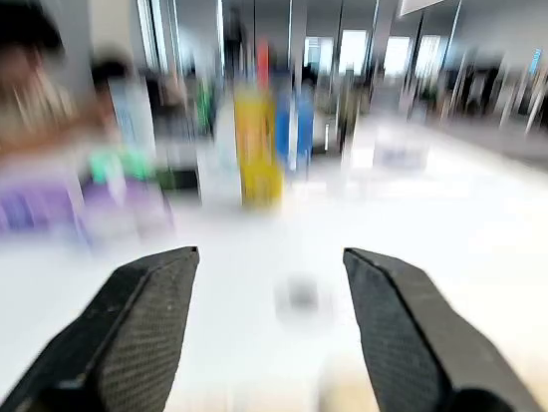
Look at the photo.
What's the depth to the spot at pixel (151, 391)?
6.3 centimetres from the camera.
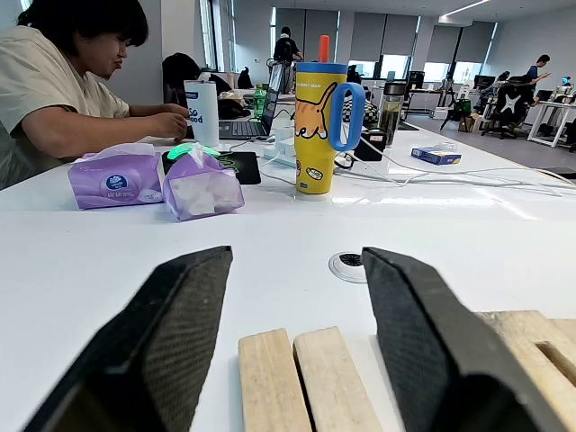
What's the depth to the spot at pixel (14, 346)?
19.8 centimetres from the camera.
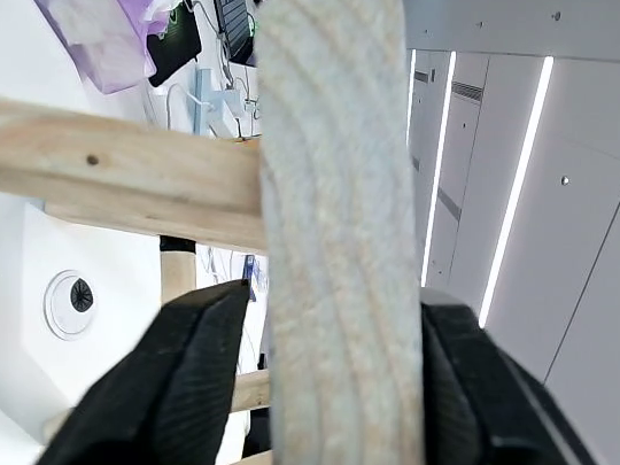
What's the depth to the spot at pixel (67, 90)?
30.9 centimetres from the camera.
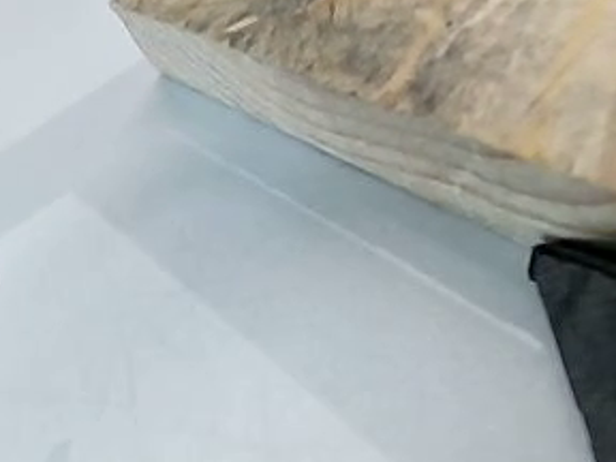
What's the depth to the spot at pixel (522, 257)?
10.5 centimetres from the camera.
